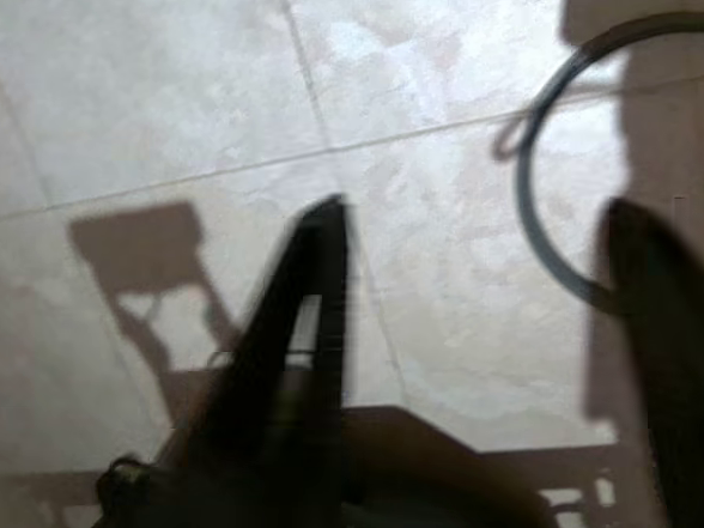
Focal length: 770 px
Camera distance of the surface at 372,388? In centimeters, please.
77.1 cm.
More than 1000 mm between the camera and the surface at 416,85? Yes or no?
No.
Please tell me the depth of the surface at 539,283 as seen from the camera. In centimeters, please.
67.2 cm.
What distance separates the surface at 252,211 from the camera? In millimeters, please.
732 mm.
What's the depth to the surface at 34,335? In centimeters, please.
88.4 cm.
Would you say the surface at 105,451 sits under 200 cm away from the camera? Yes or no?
Yes.
